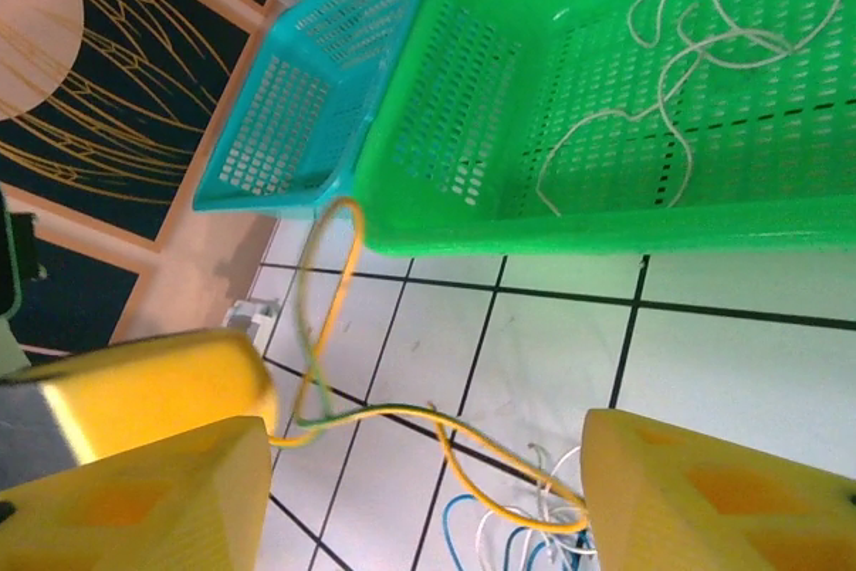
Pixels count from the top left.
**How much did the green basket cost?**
Can't tell from the photo

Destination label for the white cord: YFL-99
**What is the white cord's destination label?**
YFL-99

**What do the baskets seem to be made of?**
Perforated plastic

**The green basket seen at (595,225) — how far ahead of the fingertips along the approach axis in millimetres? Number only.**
111

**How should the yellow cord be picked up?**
Gently, freeing any tangles first

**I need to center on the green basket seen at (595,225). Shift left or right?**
right

